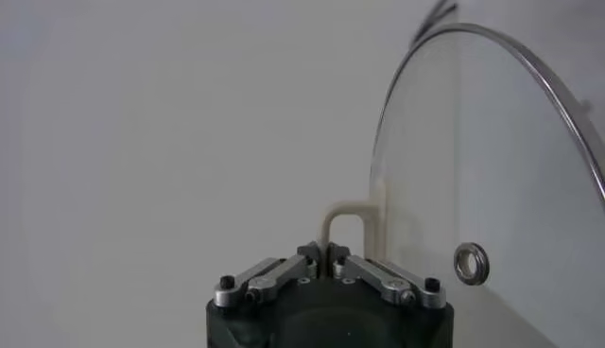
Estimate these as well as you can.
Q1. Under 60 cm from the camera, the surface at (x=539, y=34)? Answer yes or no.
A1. yes

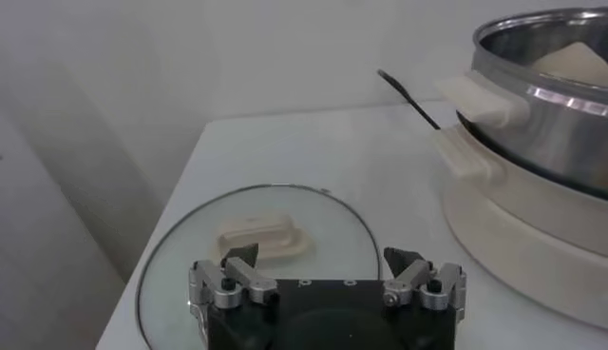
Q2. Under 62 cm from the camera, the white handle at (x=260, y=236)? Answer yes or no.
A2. yes

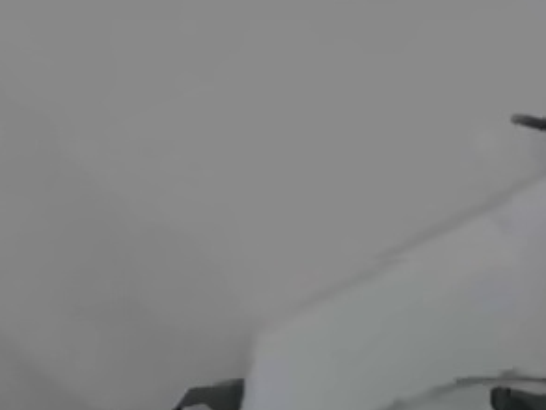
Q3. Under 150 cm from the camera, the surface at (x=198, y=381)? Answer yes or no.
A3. yes

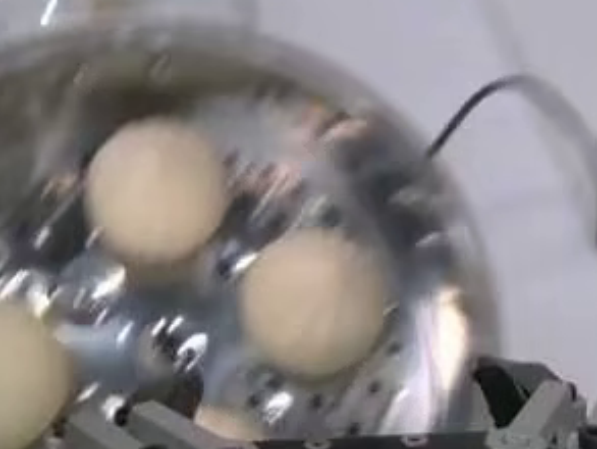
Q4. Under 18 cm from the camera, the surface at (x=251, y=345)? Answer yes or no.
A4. no

